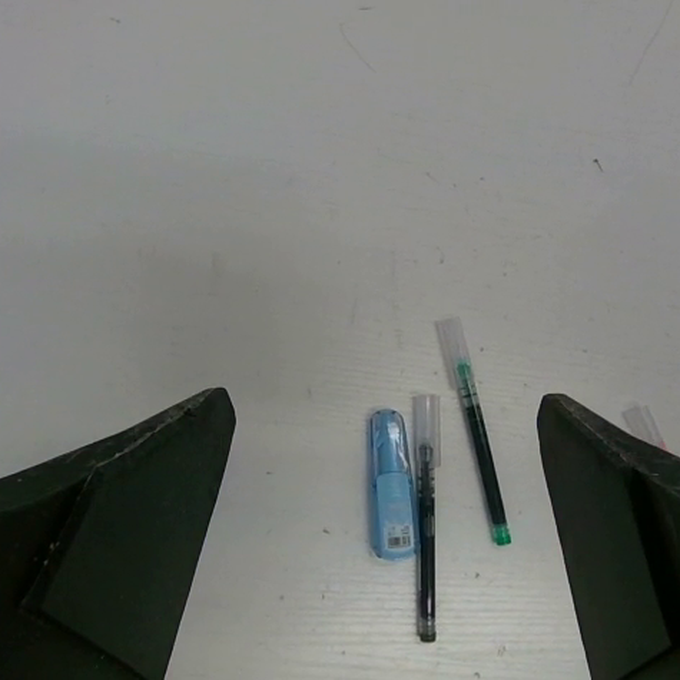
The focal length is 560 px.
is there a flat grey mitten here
No
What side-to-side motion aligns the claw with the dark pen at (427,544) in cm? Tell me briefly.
Something like 1.9 centimeters to the right.
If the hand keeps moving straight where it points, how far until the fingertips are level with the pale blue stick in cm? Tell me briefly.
Estimated 6.0 centimeters.
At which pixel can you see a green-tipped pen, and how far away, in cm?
(478,451), 34.3 centimeters
